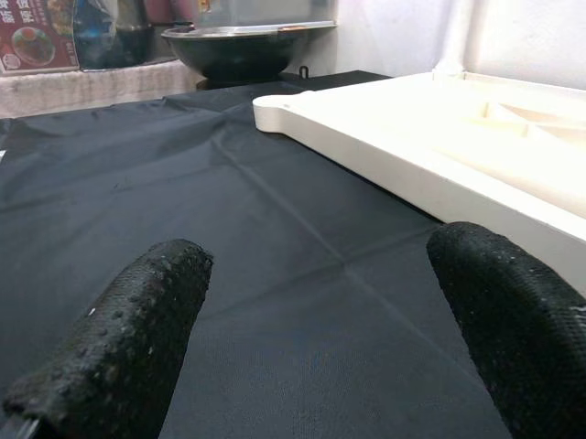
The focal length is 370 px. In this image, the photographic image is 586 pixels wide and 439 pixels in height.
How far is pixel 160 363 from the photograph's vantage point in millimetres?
71

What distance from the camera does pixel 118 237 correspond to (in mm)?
267

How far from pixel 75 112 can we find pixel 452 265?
2.141 feet

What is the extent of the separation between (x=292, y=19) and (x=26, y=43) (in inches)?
25.76

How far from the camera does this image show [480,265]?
79mm

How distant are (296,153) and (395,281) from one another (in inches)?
8.79

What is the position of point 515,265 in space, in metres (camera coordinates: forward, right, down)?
(0.073, 0.043, 0.011)

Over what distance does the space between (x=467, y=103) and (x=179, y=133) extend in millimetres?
393

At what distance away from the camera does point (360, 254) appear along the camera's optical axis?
0.25 meters

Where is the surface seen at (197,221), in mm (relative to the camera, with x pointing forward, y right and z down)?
(285, -78, 8)

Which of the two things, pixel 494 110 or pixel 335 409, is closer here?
pixel 335 409

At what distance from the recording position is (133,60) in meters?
1.02

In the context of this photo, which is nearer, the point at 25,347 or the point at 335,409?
the point at 335,409

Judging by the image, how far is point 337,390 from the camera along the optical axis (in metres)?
0.16

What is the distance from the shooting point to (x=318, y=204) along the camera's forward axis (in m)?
0.31

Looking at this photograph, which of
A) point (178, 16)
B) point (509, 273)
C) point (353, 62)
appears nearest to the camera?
point (509, 273)

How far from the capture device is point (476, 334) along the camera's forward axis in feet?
0.27

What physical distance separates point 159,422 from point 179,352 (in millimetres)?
14

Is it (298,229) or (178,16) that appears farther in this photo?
(178,16)

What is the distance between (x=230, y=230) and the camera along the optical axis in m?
0.27

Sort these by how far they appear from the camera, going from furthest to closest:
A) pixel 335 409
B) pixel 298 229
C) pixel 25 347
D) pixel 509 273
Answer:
pixel 298 229 → pixel 25 347 → pixel 335 409 → pixel 509 273

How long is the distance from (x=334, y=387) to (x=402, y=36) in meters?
0.71

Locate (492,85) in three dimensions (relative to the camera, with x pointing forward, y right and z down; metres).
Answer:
(0.575, 0.302, -0.196)
